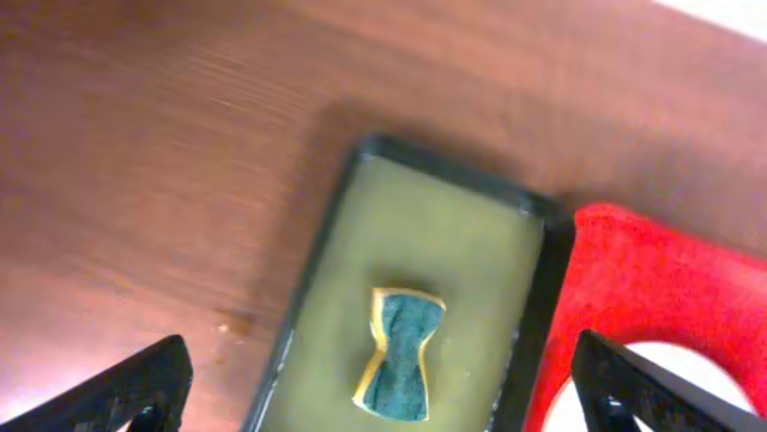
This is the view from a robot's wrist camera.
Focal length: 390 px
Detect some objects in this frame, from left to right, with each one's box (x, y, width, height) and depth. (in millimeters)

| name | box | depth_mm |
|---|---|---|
| black tray | [242, 136, 333, 296] | 298 |
| red cloth | [526, 204, 241, 228] | 341 |

